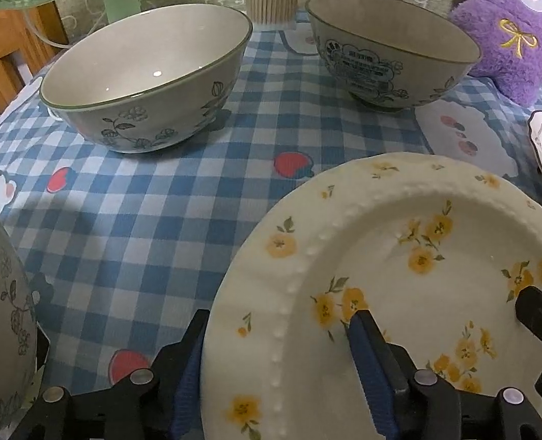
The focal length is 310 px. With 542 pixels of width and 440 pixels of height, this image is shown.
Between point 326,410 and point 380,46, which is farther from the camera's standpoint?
point 380,46

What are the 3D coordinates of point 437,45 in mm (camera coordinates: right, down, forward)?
(129, -140, 193)

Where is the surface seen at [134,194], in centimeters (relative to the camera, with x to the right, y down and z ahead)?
(-8.2, -1.6, 17.5)

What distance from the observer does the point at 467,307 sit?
0.128 meters

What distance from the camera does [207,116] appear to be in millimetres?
160

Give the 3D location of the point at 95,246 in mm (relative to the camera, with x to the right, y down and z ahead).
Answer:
(-98, 14, 156)

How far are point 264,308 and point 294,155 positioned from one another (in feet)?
0.364

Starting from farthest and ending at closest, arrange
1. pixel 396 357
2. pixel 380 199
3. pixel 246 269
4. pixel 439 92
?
pixel 439 92 > pixel 380 199 > pixel 246 269 > pixel 396 357

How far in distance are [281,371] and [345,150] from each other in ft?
0.466

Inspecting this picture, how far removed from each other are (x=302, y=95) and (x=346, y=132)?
0.050 metres

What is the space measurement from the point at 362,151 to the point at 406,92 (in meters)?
0.049

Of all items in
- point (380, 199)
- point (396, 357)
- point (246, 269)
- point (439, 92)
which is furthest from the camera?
point (439, 92)

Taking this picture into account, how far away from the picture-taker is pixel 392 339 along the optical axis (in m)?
0.122

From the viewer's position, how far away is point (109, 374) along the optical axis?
118 mm

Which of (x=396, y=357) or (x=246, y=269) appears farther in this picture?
(x=246, y=269)

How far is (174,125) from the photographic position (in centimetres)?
14.7

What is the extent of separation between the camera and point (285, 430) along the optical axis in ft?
0.269

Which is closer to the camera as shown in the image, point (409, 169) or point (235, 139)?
point (409, 169)

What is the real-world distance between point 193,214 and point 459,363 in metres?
0.155

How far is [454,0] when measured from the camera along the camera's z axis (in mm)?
271

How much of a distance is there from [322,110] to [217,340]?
174 millimetres

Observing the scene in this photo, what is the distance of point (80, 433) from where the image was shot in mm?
57

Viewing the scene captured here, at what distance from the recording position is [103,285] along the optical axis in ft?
0.469
